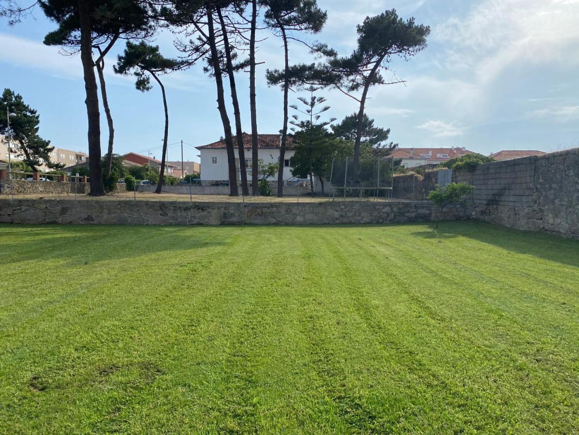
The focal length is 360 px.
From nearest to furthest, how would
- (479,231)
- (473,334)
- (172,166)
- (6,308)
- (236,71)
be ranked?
(473,334) → (6,308) → (479,231) → (236,71) → (172,166)

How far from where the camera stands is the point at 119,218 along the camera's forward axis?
12172 millimetres

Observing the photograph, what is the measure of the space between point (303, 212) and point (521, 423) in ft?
36.7

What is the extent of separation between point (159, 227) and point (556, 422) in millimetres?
11063

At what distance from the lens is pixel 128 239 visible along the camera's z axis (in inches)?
337

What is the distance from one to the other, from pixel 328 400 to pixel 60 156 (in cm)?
8527

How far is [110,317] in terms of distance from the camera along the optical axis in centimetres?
353

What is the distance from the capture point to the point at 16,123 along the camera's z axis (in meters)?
32.2

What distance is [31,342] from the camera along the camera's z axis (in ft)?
9.80

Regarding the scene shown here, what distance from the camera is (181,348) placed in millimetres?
2920

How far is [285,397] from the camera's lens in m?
2.29

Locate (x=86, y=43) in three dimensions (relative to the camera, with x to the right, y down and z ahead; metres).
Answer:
(-7.63, -6.51, 13.61)

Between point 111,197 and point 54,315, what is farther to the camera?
point 111,197

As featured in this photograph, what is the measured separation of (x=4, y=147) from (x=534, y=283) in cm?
6987

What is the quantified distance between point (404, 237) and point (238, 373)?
25.2 feet

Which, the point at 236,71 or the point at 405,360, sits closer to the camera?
the point at 405,360

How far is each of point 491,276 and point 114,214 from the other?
11.2m

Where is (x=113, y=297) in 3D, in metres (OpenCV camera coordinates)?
(-2.02, 0.91, 4.17)

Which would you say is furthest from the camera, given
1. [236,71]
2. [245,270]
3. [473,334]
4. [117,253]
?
[236,71]

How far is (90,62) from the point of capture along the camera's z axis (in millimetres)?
13820

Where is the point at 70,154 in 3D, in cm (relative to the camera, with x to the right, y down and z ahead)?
(-4704, -1340, 7781)

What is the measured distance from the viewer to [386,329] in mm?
3254

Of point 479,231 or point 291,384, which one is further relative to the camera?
point 479,231
